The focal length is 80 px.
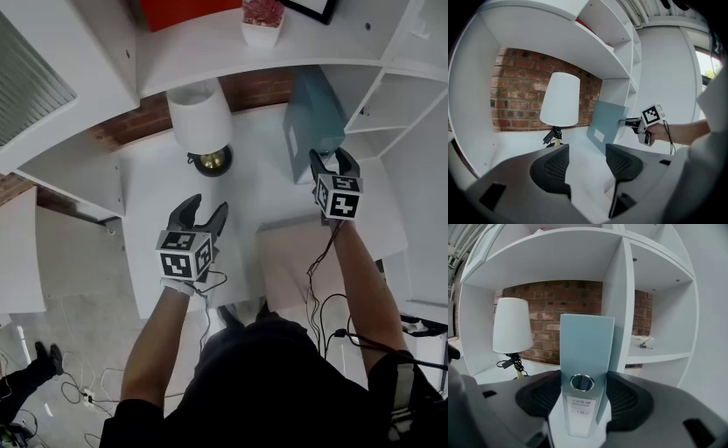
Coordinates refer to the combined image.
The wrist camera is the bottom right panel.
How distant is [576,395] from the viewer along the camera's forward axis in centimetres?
10.2

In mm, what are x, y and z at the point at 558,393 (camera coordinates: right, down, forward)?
(-36, 72, 85)

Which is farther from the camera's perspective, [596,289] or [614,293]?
[596,289]

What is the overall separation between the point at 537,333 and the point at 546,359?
172mm

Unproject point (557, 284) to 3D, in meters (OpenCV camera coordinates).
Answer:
(-0.167, -0.286, 0.380)

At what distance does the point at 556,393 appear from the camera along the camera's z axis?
0.078 m

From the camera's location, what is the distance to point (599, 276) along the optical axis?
0.919 ft

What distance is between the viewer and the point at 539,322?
418 mm

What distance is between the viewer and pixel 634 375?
40.7 centimetres

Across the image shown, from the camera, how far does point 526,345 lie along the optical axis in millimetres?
230

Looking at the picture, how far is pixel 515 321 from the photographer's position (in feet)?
0.634

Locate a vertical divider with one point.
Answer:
[617, 302]

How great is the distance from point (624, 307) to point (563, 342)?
0.114 metres

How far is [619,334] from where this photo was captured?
14.7 cm

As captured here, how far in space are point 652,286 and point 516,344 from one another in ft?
1.806

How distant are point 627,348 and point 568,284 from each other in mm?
429

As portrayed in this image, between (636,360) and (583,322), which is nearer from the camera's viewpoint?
(583,322)

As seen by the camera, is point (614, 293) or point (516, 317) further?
point (516, 317)
